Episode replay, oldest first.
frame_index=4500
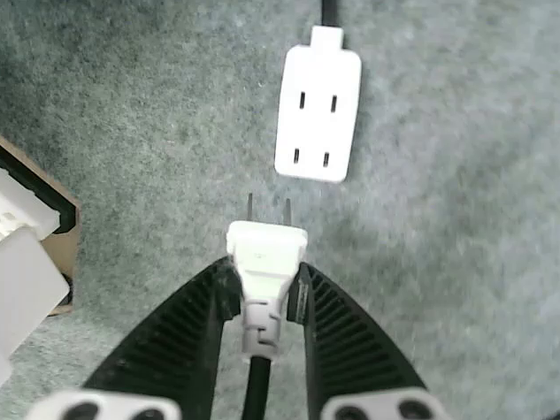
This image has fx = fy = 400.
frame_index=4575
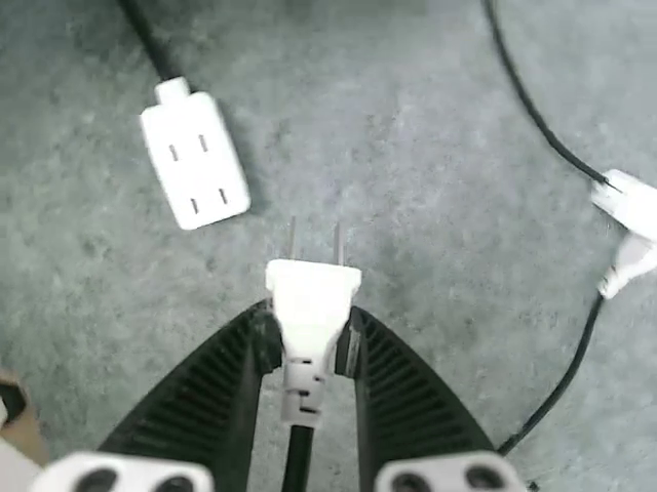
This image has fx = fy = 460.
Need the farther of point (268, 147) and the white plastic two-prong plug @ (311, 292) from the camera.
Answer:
point (268, 147)
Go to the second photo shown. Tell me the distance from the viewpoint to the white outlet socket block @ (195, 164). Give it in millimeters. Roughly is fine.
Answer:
183
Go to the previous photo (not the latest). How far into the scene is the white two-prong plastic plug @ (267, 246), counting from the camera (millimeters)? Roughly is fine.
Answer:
119
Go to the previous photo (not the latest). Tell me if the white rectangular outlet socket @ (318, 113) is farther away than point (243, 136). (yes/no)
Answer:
no
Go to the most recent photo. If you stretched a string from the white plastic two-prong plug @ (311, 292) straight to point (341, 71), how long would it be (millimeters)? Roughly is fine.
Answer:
118
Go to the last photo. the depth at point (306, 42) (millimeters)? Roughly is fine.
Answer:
192
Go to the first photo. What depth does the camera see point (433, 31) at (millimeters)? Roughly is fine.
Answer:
150
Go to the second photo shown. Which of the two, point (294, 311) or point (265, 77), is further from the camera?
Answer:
point (265, 77)
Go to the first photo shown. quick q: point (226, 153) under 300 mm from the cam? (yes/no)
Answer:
yes
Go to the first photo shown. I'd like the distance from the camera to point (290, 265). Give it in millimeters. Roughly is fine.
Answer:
120
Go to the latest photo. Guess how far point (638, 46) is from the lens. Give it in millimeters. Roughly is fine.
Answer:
217
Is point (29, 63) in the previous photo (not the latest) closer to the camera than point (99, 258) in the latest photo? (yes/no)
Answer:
yes
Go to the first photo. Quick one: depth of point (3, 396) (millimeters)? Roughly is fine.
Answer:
309
